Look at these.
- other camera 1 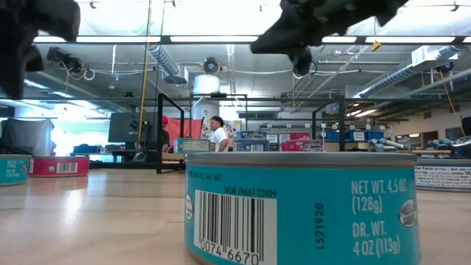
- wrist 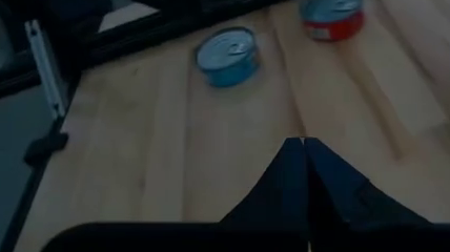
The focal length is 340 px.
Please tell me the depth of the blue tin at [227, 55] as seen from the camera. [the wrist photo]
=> The depth is 44.1 cm.
